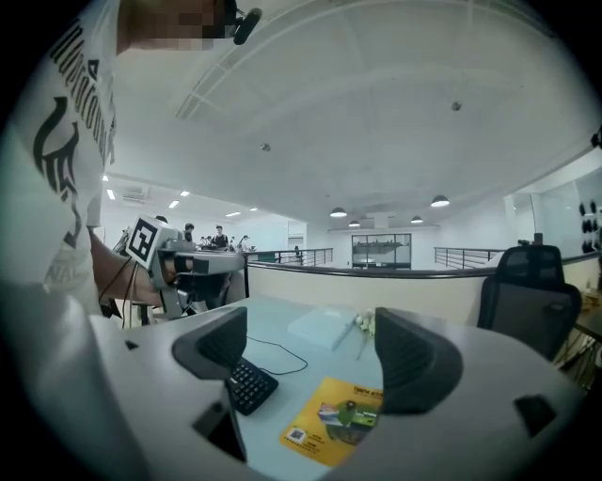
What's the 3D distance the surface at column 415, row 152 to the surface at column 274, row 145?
About 3.48 meters.
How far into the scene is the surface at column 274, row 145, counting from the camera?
About 2.78 meters.
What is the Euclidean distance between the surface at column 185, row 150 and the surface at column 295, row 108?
About 2.12 meters.
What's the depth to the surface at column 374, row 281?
About 0.74 meters.
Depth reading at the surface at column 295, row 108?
About 1.99 meters.
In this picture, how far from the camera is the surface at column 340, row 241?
About 6.86 meters.
